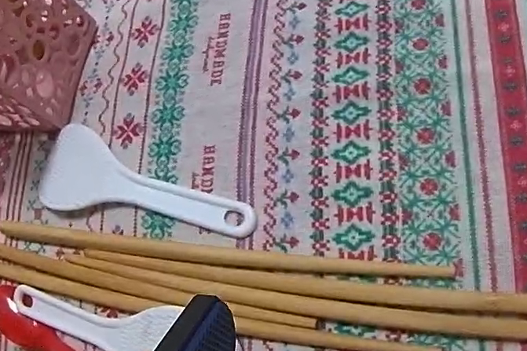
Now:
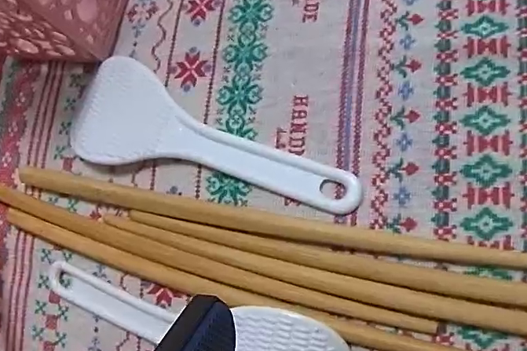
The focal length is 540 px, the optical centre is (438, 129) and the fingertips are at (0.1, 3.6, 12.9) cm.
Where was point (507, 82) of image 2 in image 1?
[369, 120]
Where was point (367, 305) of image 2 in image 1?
[263, 309]
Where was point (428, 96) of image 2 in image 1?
[306, 137]
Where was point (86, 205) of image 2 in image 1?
[51, 247]
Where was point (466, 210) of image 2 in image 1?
[337, 227]
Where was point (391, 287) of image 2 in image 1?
[281, 294]
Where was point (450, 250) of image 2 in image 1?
[325, 263]
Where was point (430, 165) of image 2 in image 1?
[307, 193]
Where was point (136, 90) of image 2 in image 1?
[86, 150]
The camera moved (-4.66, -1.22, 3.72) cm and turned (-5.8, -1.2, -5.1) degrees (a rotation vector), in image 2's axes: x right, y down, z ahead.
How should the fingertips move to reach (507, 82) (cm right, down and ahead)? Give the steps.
In image 1: (369, 120)
Lens distortion: small
With the camera's turn undone = (369, 120) rotated by (5.8, 1.2, 5.1) degrees = (384, 60)
Parallax in x = 384 - 507 = -123 px
Pixels from centre = 384 - 438 = -54 px
Depth = (focal length * move right - pixels from centre * move ahead) / parallax = (540 * (-4.66) - (-54) * 3.72) / (-123) = (-2516.4 - (-200.88)) / (-123) = -2315.52 / (-123) = 18.8 cm
Right of the camera = (x - centre x) * depth / focal length = (507 - 438) * 18.8 / 540 = 2.4 cm
Down from the camera = (y - centre y) * depth / focal length = (82 - 129) * 18.8 / 540 = -1.6 cm
Offset = (right, down, depth) - fingertips = (2.4, -1.6, 18.8) - (0.1, 3.6, 12.9) = (2.3, -5.2, 5.9) cm
Between the fingers? no
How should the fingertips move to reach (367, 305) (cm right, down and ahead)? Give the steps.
In image 1: (263, 309)
Lens distortion: too large to triangulate
Depth by eye ~ 16.3 cm
Right of the camera ~ -2.2 cm
Down from the camera ~ 5.5 cm
Offset = (right, down, depth) - fingertips = (-2.2, 5.5, 16.3) - (0.1, 3.6, 12.9) = (-2.3, 1.9, 3.4) cm
Between the fingers? no
